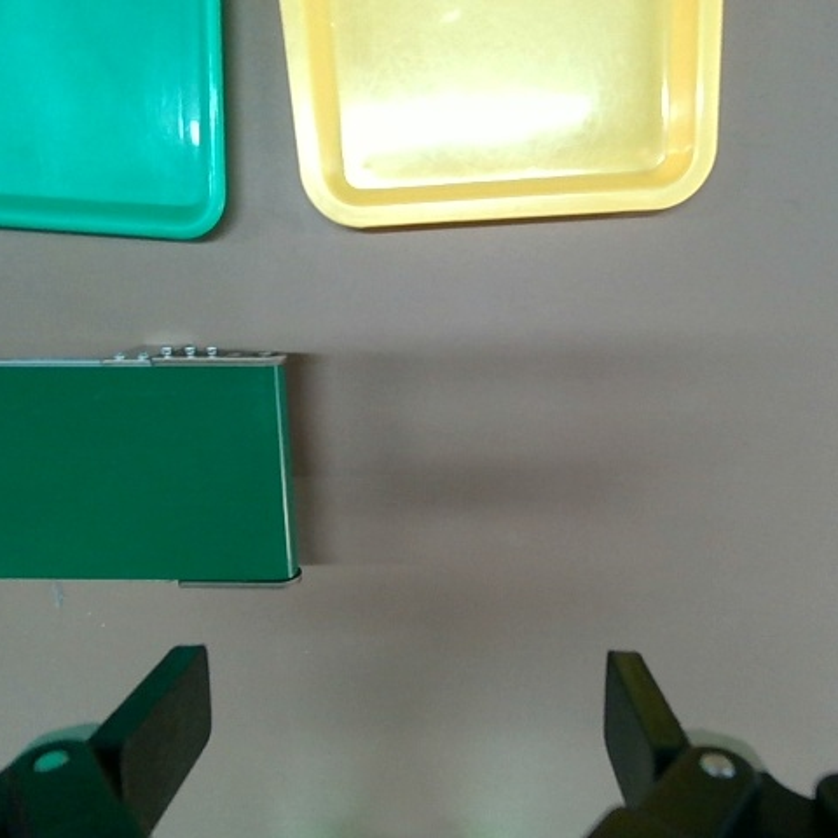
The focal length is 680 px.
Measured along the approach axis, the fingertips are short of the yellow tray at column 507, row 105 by 307 millimeters.
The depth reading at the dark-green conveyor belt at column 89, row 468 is 440 millimeters.
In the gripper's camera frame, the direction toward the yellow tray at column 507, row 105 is up.
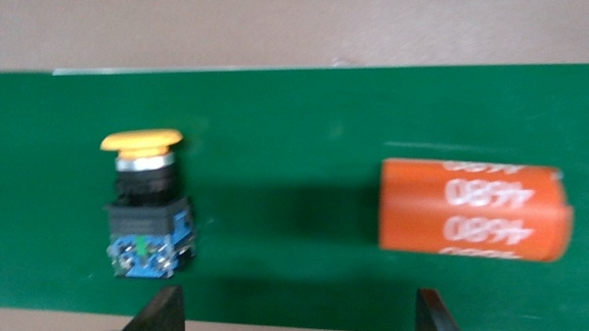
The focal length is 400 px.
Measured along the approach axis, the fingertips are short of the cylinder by 18 millimeters.
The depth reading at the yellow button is 213 millimeters.
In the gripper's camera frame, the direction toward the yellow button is up.
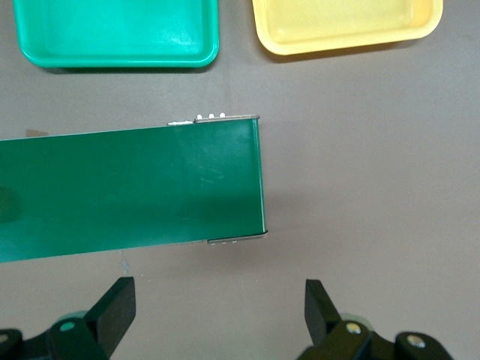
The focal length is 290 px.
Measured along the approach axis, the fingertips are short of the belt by 200 millimeters.
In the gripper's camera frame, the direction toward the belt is up.
